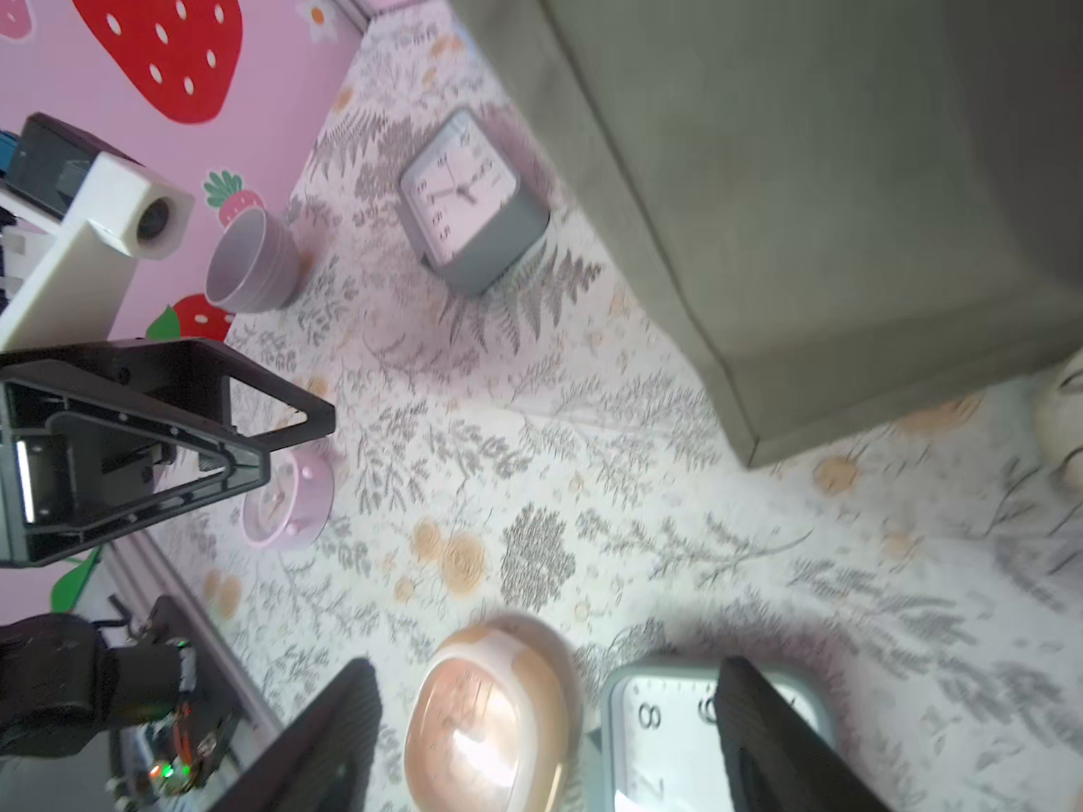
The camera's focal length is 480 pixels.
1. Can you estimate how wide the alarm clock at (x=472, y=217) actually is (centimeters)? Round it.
10 centimeters
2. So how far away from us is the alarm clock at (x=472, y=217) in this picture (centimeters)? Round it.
40 centimeters
